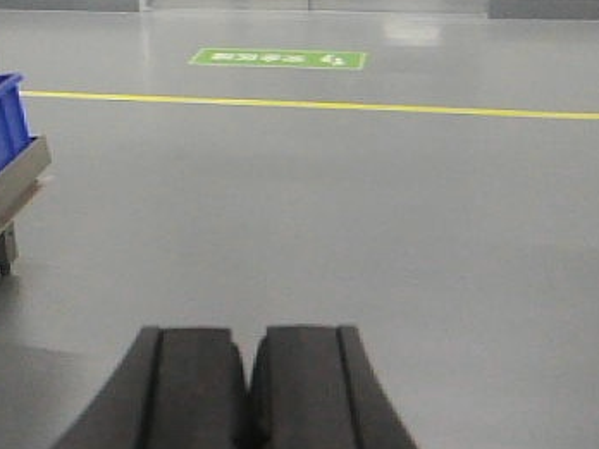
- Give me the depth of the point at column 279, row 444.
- about 0.3 ft
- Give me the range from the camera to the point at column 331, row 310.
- about 6.0 ft
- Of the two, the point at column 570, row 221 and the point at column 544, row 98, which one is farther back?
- the point at column 544, row 98
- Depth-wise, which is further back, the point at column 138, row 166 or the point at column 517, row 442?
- the point at column 138, row 166
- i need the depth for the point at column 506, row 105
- about 9.8 ft
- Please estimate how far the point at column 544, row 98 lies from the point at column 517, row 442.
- about 6.0 ft
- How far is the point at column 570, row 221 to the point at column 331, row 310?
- about 2.4 ft
